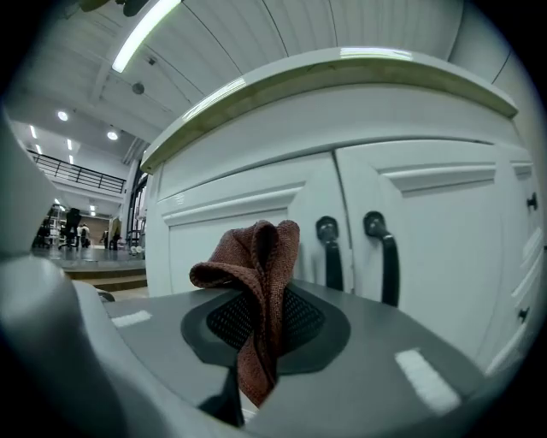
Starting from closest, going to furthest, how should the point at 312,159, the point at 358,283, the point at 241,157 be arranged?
the point at 358,283 → the point at 312,159 → the point at 241,157

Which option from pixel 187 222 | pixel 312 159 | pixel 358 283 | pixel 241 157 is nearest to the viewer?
pixel 358 283

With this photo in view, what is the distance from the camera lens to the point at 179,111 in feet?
5.61

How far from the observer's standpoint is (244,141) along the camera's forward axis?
143 millimetres

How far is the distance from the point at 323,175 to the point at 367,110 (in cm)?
9.6

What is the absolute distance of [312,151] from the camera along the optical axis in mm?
115

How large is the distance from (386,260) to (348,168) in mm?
79

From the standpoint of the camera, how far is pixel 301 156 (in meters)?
0.12

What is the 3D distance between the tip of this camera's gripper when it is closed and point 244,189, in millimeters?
88

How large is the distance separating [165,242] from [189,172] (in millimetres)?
121

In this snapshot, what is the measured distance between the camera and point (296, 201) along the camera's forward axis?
0.379ft

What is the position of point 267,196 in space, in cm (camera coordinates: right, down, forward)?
(-0.6, -1.8, 12.5)

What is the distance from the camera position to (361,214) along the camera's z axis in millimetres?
93

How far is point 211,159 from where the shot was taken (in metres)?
0.16

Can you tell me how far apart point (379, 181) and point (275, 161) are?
3.91 inches

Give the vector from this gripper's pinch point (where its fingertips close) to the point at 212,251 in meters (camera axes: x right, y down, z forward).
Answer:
(-0.066, -0.009, 0.038)

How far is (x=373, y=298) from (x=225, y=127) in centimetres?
26.2

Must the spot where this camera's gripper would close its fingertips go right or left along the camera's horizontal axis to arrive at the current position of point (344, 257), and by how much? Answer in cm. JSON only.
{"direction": "right", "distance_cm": 6.4}

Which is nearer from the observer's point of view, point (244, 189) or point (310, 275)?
point (310, 275)

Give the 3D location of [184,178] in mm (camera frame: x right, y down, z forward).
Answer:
(-139, -58, 176)

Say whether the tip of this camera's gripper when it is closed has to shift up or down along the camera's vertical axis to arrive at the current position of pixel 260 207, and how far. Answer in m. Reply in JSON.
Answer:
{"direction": "up", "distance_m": 0.061}

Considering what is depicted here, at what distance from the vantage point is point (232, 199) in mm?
138

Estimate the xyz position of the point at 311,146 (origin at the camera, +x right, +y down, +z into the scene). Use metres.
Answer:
(0.037, -0.066, 0.114)

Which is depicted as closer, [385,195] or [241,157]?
[385,195]

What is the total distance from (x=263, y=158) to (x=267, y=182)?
0.03 metres

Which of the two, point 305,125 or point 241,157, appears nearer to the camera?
point 305,125

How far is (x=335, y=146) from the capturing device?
0.352 feet
